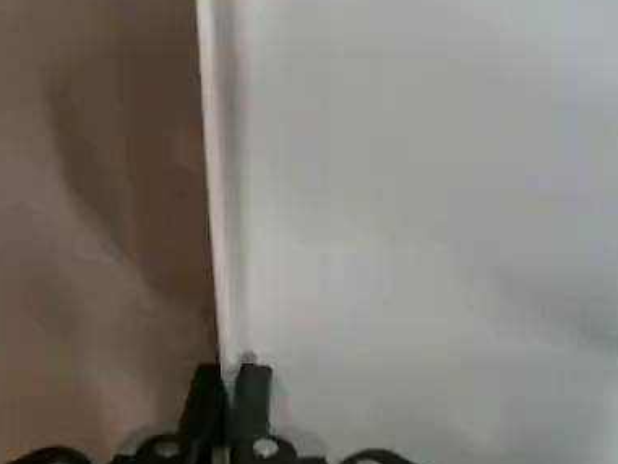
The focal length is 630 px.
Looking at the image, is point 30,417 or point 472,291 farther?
point 30,417

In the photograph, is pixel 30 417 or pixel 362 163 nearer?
pixel 362 163

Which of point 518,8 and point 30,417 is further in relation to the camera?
point 30,417

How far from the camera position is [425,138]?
13.2 cm

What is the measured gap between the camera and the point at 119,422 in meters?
0.174

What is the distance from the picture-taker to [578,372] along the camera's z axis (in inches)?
6.43

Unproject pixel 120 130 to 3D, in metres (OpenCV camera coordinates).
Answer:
(-0.042, -0.023, 0.137)

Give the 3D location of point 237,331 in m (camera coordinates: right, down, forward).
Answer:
(-0.018, 0.024, 0.154)

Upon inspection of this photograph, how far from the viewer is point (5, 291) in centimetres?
15.4

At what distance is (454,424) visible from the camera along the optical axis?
0.558 feet

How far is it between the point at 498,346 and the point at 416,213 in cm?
4.3

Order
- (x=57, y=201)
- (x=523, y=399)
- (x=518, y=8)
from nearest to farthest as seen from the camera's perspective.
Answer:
(x=518, y=8) → (x=57, y=201) → (x=523, y=399)

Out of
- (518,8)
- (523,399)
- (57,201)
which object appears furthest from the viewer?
(523,399)

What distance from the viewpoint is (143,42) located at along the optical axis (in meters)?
0.128

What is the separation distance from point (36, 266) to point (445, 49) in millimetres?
107

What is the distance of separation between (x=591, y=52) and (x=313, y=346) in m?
0.089

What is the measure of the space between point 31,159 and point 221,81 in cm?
4.9

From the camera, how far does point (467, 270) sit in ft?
0.486

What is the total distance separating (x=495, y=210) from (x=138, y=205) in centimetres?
8.1

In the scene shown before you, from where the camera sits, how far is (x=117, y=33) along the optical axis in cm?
12.7

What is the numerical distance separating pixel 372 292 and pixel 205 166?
0.049 metres

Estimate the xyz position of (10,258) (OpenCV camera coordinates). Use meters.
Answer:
(-0.073, 0.007, 0.150)

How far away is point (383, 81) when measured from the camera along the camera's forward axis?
0.414 feet
